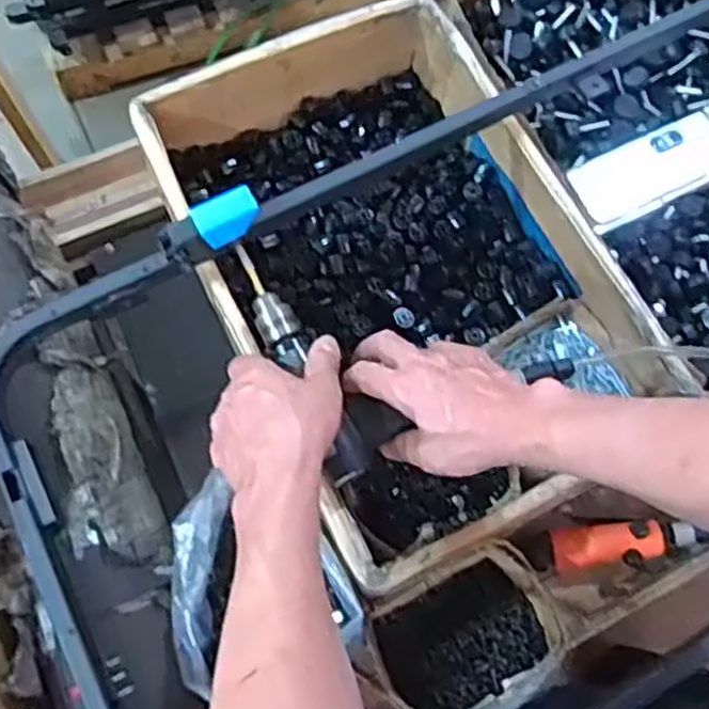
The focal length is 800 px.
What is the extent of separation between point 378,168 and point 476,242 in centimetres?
14.2

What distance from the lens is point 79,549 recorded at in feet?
2.15

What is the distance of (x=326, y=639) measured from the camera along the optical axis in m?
0.49

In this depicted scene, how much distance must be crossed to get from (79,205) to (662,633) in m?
1.19

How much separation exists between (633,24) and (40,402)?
0.79 metres

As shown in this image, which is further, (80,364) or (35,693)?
(80,364)

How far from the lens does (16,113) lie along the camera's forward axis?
1337mm

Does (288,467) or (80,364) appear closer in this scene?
(288,467)

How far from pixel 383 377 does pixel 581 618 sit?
398 mm

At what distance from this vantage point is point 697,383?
705 mm

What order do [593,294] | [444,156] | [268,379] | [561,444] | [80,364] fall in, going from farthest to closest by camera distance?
[444,156], [593,294], [80,364], [268,379], [561,444]

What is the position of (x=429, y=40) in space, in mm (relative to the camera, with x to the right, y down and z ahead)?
(85, -350, 853)

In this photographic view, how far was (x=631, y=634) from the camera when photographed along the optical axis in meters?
1.44

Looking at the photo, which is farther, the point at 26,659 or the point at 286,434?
the point at 26,659

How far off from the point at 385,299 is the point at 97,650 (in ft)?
1.36

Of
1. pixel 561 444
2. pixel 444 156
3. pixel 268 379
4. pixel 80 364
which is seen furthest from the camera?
pixel 444 156

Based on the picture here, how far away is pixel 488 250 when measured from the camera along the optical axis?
2.808ft

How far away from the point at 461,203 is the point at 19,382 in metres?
0.48

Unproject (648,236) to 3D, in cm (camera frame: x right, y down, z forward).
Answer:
(33.3, -13.6, 87.7)

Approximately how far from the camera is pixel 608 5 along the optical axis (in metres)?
0.95

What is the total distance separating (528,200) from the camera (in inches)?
32.89

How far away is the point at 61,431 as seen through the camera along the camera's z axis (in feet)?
2.19

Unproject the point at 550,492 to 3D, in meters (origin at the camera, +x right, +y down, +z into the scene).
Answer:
(0.165, 0.111, 0.673)
